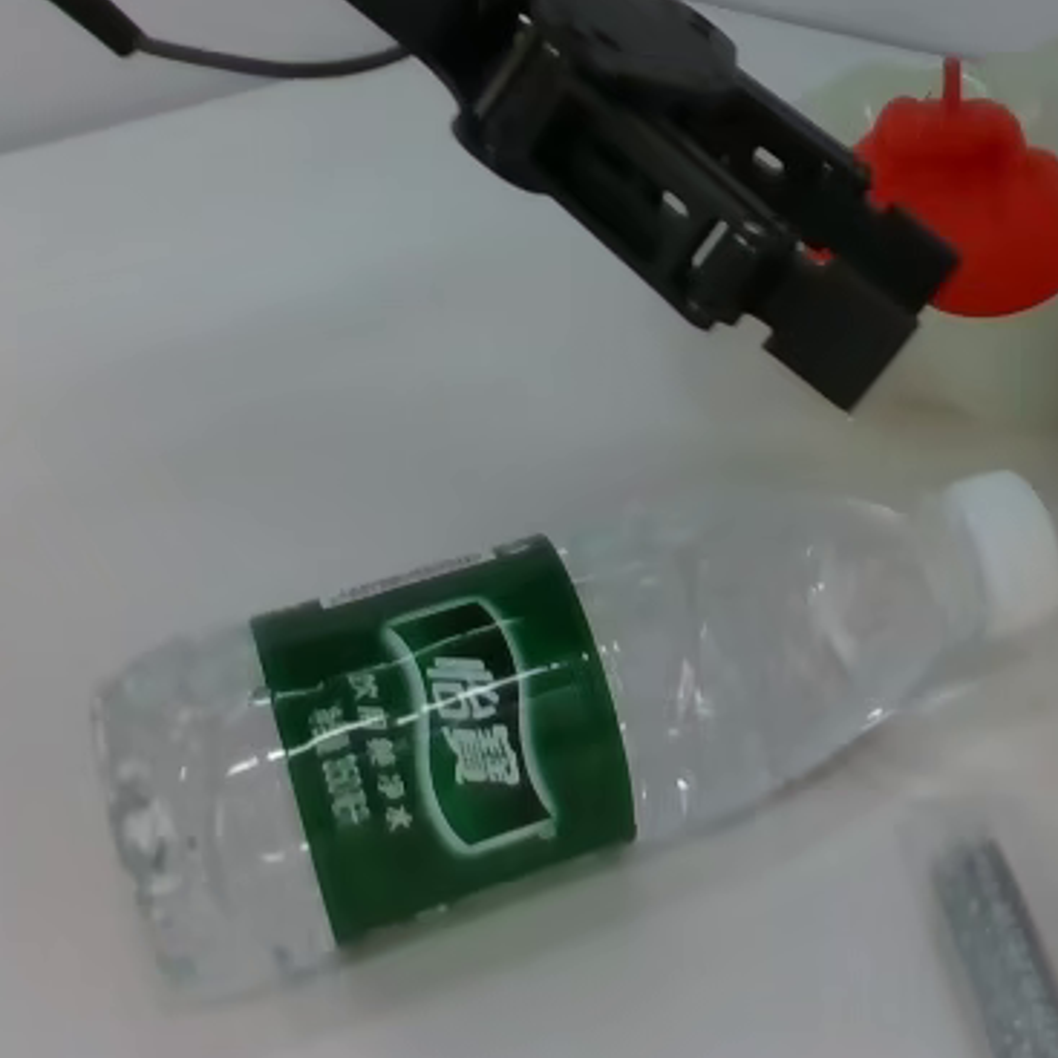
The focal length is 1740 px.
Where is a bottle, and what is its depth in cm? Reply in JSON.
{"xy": [367, 756], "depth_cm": 28.2}
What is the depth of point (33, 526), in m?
0.484
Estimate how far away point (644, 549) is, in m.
0.316
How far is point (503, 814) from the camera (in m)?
0.290
